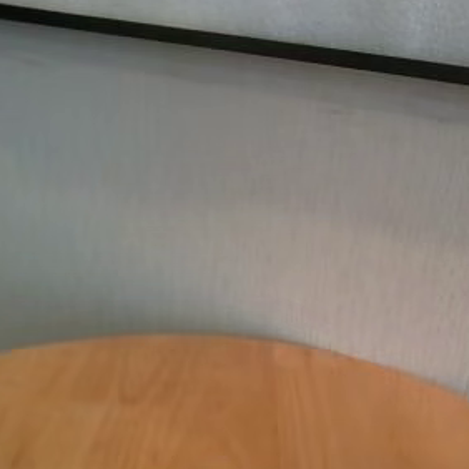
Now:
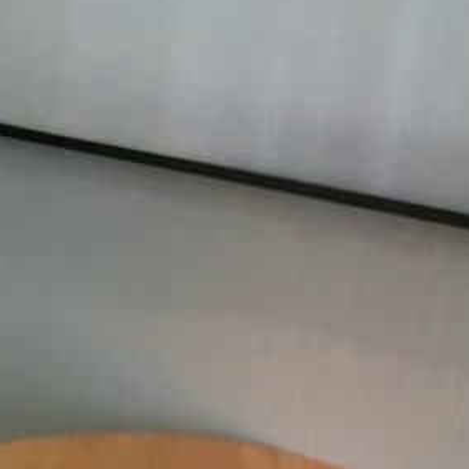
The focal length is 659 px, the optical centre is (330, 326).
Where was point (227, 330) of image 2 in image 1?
[251, 222]
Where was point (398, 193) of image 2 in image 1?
[433, 54]
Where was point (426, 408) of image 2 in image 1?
[467, 297]
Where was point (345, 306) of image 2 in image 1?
[376, 190]
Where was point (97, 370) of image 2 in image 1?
[120, 271]
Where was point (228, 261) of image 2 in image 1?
[248, 146]
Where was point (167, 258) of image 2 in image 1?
[183, 147]
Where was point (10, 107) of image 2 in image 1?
out of view
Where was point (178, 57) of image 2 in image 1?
out of view
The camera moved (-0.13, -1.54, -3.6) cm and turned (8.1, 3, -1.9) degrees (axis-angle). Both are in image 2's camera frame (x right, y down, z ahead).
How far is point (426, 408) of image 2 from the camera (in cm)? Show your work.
Match in image 1: (467, 297)
Lens distortion: small
With the camera's turn undone = (467, 297) rotated by (-8.1, -3, 1.9) degrees = (431, 394)
Disparity in y = 394 − 408 = -14 px
Pixels from centre = 394 − 326 = 68 px
Depth = (focal length × move down − pixels from centre × move ahead) ÷ disparity = (659 × (-1.54) − 68 × (-3.6)) ÷ (-14) = (-1014.86 − (-244.8)) ÷ (-14) = -770.06 ÷ (-14) = 55.0 cm
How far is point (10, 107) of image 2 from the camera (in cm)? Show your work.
Match in image 1: out of view, so can't triangulate
Estimated depth ≈ 58.2 cm
